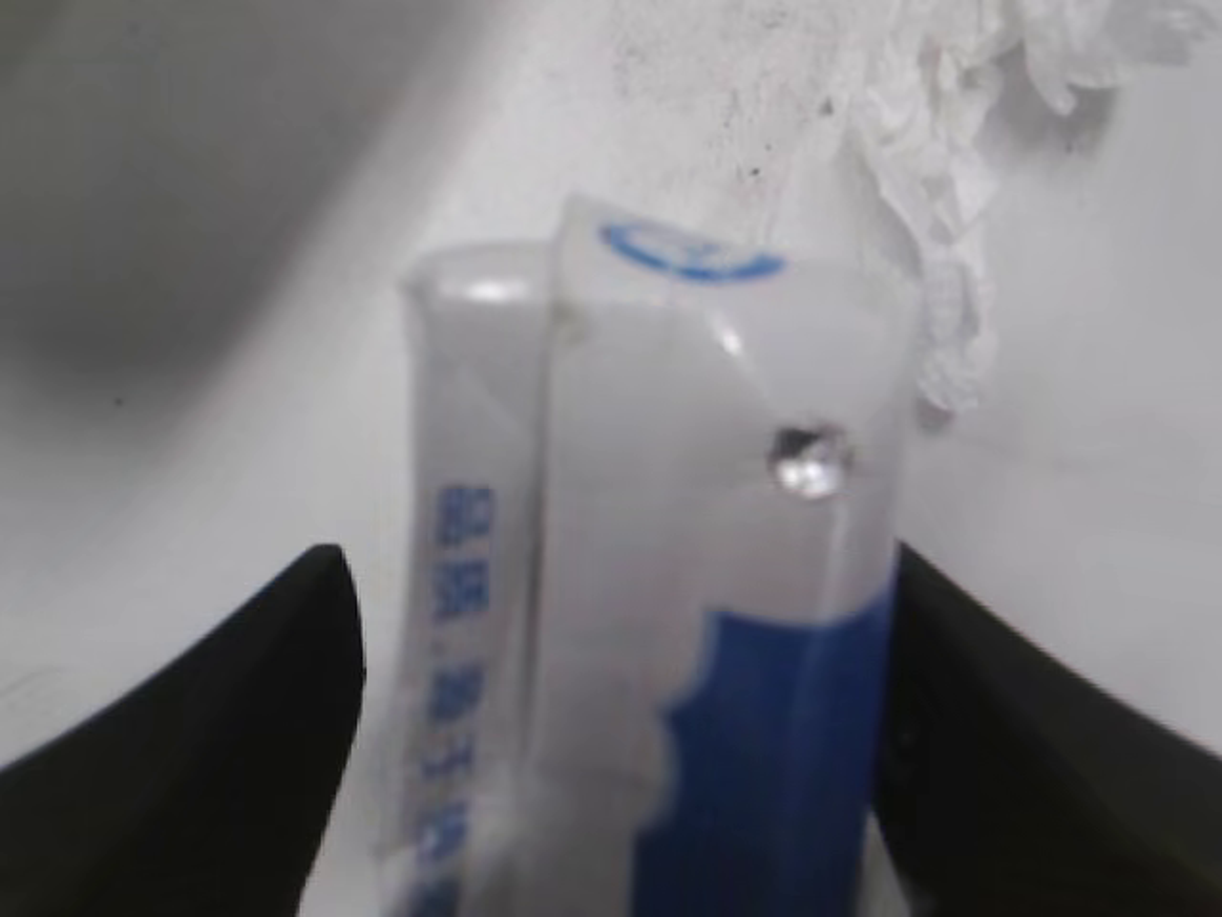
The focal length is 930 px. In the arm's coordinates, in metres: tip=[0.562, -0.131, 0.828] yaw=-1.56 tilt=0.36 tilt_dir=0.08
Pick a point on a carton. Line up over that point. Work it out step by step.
Carton: at (669, 631)
Where the gripper would land: (605, 620)
Error right in the image: about 0.005 m
Error up in the image: about 0.016 m
Image right, in the arm's axes = (cos(yaw), sin(yaw)) = (cos(-1.56), sin(-1.56)) = (0.011, -1.000)
Image up, in the arm's axes = (-sin(yaw), cos(yaw)) = (1.000, 0.011)
Move = error right * image right + error up * image up = 0.005 * (0.011, -1.000) + 0.016 * (1.000, 0.011) = (0.016, -0.005) m
Target = tip + move = (0.562, -0.131) + (0.016, -0.005) = (0.578, -0.136) m
Length of the move = sqrt(0.016^2 + (-0.005)^2) = 0.017 m
Lined up before moving (within 0.02 m)? 0.017 < 0.02, so yes
